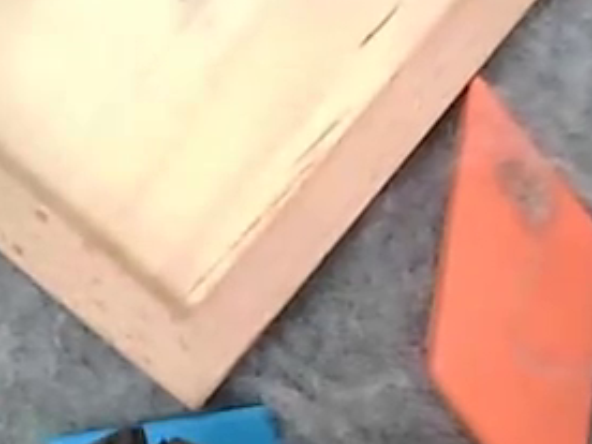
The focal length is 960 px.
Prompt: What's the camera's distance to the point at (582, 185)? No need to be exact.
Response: Approximately 17 centimetres.

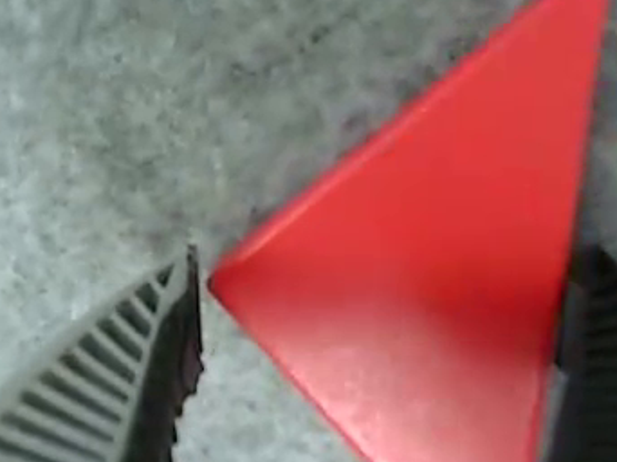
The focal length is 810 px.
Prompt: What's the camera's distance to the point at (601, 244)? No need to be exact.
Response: Approximately 11 centimetres.

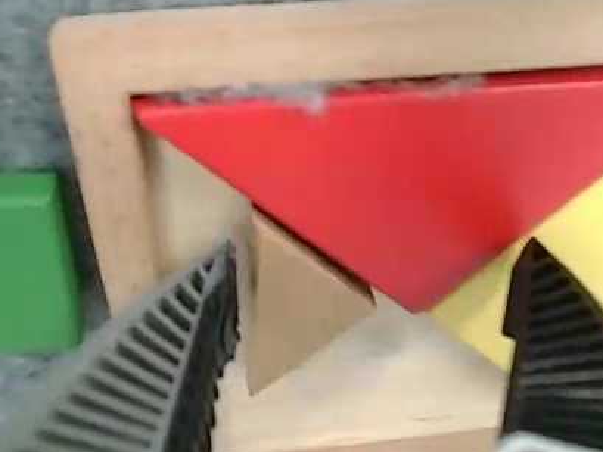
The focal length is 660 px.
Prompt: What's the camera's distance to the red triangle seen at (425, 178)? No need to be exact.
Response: Approximately 13 centimetres.

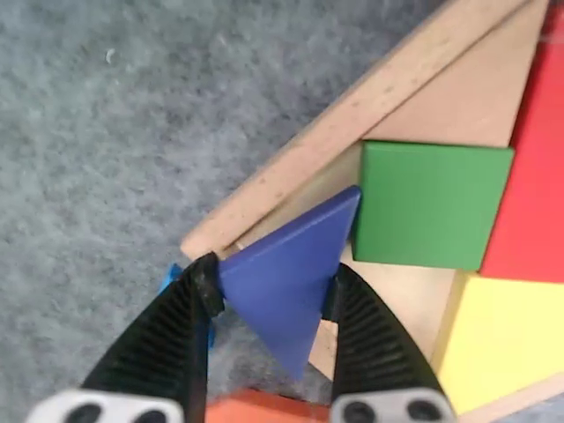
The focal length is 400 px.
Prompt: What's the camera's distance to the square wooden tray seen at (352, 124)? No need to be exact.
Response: Approximately 10 centimetres.

